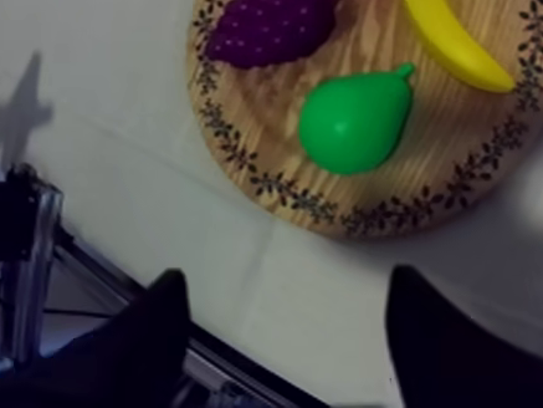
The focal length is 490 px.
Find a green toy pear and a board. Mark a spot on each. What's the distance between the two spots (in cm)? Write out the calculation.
Green toy pear: pixel (357, 106), depth ≈ 29.6 cm
Board: pixel (472, 129), depth ≈ 30.6 cm
Difference across the image ≈ 8.0 cm
Depth difference = 30.6 - 29.6 = 1.0 cm
Distance = sqrt(difference across the image^2 + depth difference^2) = sqrt(8.0^2 + 1.0^2) = 8.1 cm
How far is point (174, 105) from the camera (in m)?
0.43
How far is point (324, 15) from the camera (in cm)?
33.4
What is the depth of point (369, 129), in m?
0.30
